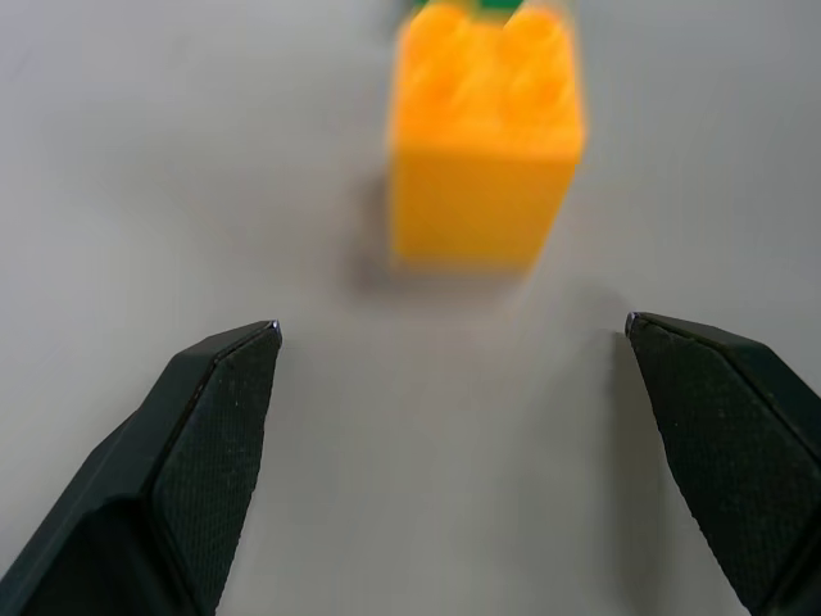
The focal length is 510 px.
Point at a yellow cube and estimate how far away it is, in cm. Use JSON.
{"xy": [486, 135], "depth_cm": 8.6}
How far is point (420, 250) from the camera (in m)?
0.111
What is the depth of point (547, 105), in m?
0.087
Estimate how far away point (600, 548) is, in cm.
9.0
